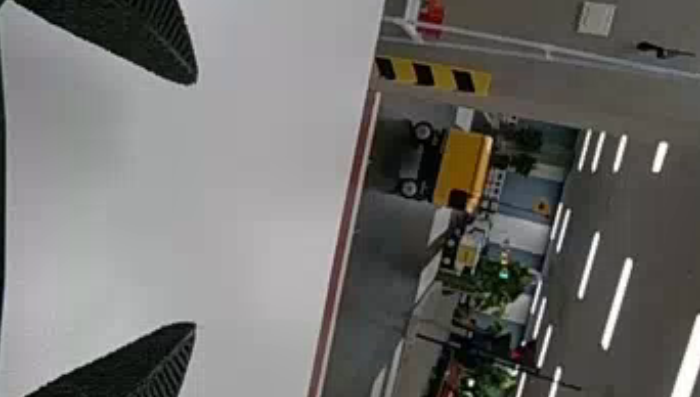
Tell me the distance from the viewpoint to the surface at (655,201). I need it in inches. Somewhere near 205.4 inches.
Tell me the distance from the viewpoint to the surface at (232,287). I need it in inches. Somewhere near 14.8 inches.
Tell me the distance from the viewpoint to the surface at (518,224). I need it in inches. Somewhere near 455.2 inches.
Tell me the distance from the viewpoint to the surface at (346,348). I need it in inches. Somewhere near 149.2 inches.
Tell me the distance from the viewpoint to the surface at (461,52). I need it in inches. Somewhere near 78.4 inches.
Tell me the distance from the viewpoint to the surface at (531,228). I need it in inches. Somewhere near 451.4 inches.
